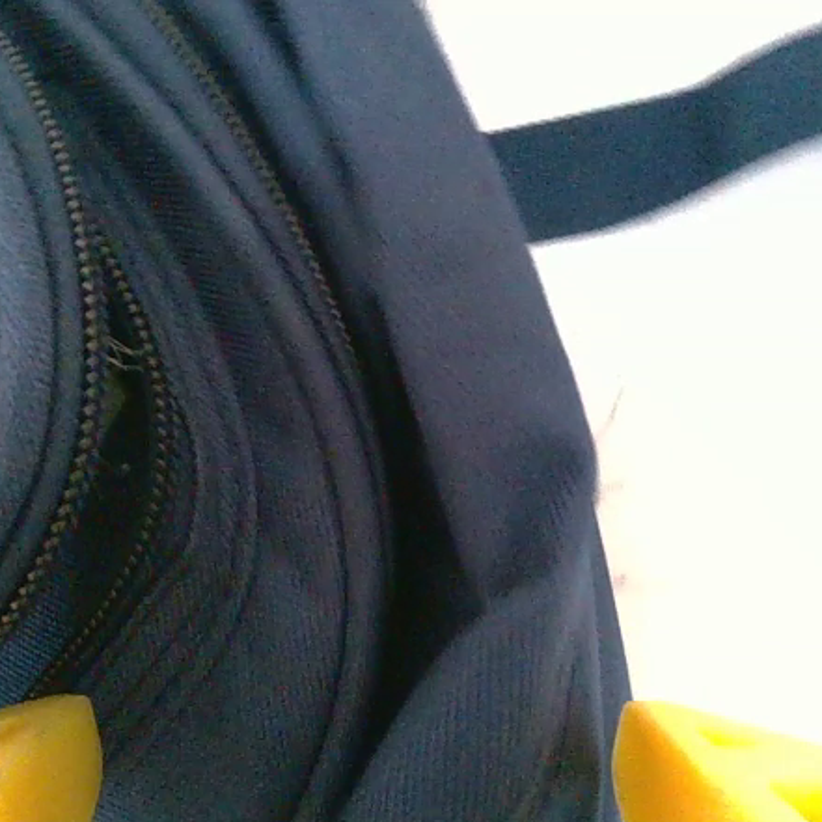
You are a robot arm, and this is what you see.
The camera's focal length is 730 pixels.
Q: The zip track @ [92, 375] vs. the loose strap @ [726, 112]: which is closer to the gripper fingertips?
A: The zip track
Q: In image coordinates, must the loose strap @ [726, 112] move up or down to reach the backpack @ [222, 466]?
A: Down
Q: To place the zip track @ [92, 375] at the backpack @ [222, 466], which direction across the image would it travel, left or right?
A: Right
